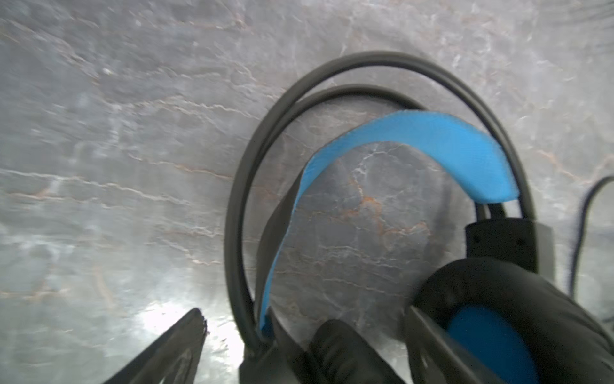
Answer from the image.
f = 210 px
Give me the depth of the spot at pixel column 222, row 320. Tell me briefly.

Close to 5.1 in.

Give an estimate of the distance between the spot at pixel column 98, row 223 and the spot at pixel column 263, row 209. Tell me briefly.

Straight line: 3.3 in.

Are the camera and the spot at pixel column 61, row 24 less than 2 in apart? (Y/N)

N

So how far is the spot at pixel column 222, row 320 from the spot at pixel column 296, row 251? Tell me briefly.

Estimated: 2.3 in.

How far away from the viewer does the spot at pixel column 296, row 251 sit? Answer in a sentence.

It's about 5.5 in away.

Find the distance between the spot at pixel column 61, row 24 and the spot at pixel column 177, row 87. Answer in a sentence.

It comes to 2.1 in.

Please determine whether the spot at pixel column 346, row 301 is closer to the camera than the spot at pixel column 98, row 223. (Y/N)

N

